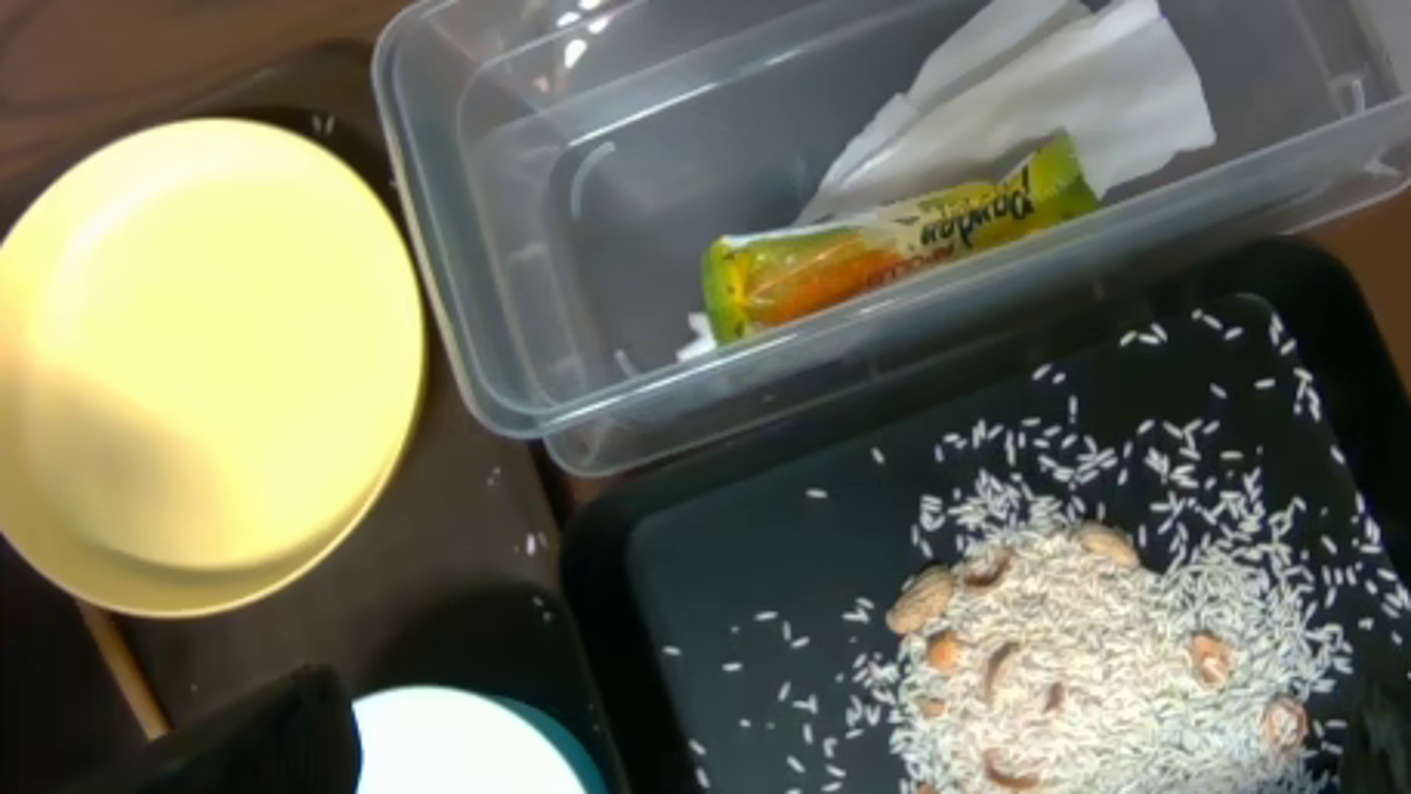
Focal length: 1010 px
(1) Which is the far one, the green-and-yellow wrapper or the plate at (199, 344)?
Solution: plate
(2) Is the plate at (199, 344)'s width bigger than 40 centimeters? Write 1 for yes and 0 for no.
Solution: 0
(3) How far does the camera sit from the black tray at (711, 545)? Answer in cm. Leave out the unit.
Solution: 35.6
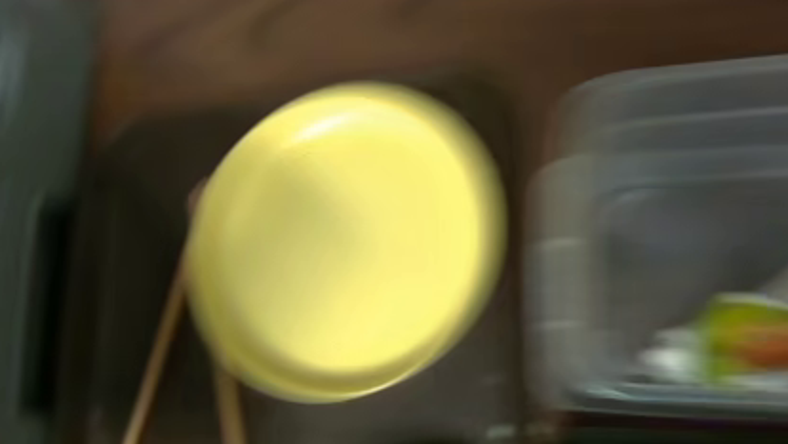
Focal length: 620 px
(4) Is the yellow plate's width bigger than 10 centimeters? Write 1 for yes and 0 for no.
Solution: 1
(5) How far does the camera sit from the yellow plate? Answer in cm. Leave out the unit.
Solution: 37.8
